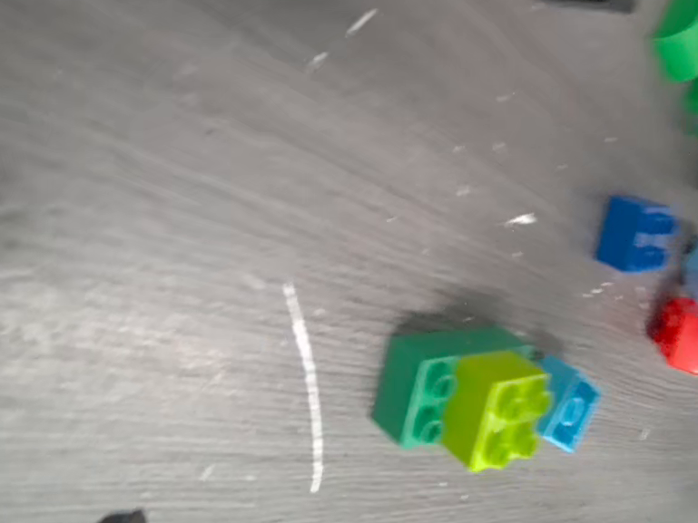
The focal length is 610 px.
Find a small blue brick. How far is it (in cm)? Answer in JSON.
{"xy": [637, 231], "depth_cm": 28.6}
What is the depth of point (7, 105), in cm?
12.1
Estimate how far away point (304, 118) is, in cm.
16.9
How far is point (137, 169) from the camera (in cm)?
14.2
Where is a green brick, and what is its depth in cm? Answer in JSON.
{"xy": [419, 378], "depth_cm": 20.5}
